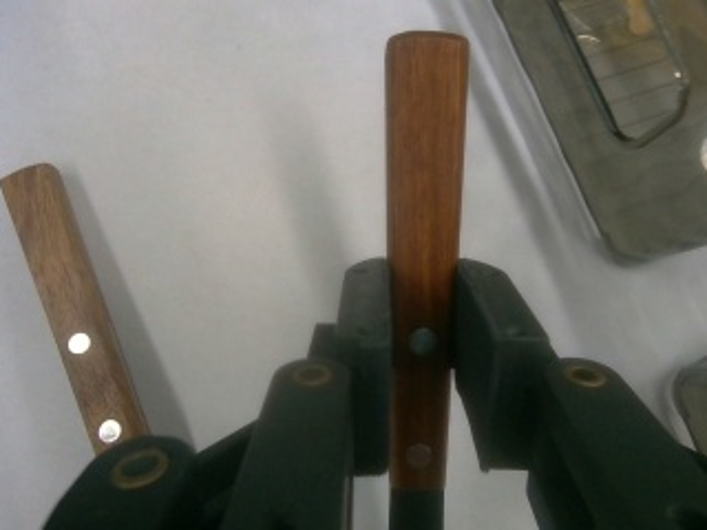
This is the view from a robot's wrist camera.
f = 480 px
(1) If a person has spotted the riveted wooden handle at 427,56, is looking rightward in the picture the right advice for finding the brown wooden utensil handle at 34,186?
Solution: no
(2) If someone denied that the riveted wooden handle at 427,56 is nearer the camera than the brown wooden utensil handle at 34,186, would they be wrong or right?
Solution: wrong
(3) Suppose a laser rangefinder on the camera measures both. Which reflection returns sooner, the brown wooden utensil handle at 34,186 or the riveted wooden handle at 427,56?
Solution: the riveted wooden handle
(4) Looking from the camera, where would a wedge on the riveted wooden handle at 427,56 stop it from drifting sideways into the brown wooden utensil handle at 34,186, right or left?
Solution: left
